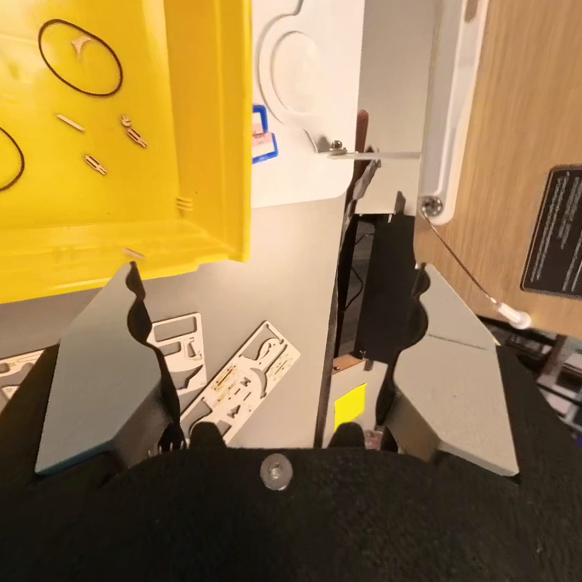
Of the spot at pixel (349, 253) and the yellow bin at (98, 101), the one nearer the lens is the yellow bin at (98, 101).
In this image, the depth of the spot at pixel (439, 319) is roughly 0.09 m.
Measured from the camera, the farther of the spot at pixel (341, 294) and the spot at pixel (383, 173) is the spot at pixel (341, 294).
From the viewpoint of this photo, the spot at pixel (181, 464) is 0.05 m away.
